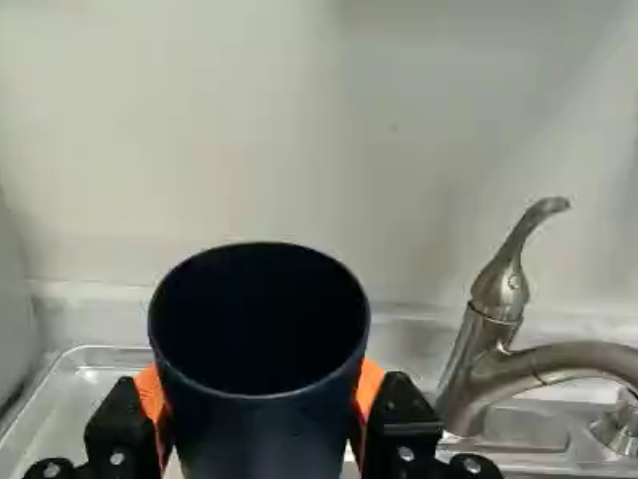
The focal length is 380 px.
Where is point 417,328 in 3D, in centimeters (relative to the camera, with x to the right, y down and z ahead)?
(12.1, 11.3, 49.8)

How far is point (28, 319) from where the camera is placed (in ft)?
1.25

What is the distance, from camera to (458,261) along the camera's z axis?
493 mm

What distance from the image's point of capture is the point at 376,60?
0.40 metres

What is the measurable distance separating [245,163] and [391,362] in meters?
0.31

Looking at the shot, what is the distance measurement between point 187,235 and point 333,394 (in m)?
0.38

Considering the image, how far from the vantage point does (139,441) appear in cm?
10.9

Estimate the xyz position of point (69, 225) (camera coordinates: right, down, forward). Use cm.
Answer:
(-29.5, -1.8, 42.6)

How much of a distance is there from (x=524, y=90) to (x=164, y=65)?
349 mm

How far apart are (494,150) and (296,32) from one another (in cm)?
23.2

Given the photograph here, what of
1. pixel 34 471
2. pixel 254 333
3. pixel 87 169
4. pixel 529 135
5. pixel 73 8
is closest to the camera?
pixel 34 471

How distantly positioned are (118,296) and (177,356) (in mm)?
372

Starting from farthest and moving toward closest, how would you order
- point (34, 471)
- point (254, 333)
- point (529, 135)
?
point (529, 135) → point (254, 333) → point (34, 471)

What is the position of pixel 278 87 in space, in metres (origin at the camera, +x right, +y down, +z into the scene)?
(-0.041, -0.147, 0.398)

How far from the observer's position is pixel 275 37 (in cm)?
38.3

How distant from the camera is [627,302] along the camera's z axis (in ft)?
1.78

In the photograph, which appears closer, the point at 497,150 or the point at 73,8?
the point at 73,8

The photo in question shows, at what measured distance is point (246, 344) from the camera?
153 mm

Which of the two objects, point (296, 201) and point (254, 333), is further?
point (296, 201)

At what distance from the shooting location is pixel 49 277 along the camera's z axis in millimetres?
445

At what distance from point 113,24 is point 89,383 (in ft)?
1.28

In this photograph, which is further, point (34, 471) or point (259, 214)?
point (259, 214)

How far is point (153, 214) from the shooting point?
1.418 feet
